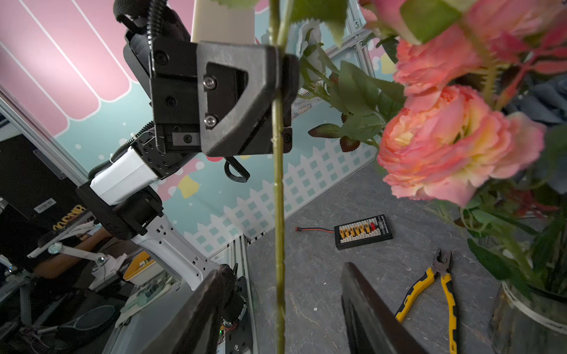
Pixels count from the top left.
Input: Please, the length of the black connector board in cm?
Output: 14.1
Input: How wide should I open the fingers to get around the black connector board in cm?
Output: 6.6
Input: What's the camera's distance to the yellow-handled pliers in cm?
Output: 39.0
